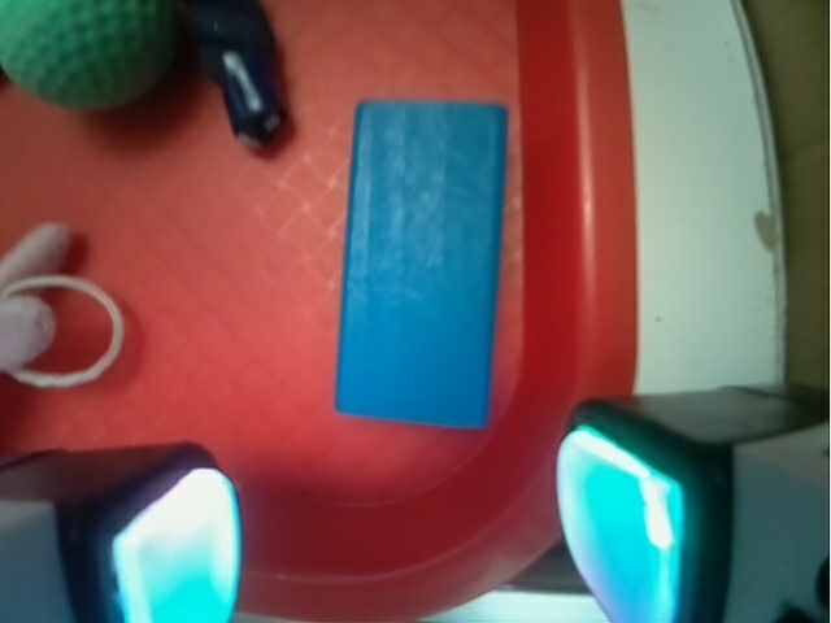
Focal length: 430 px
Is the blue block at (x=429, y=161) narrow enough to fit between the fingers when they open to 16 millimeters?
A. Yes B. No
B. No
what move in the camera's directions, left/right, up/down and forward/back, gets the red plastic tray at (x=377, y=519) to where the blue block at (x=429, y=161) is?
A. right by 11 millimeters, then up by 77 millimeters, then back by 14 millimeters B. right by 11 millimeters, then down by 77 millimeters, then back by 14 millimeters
A. right by 11 millimeters, then up by 77 millimeters, then back by 14 millimeters
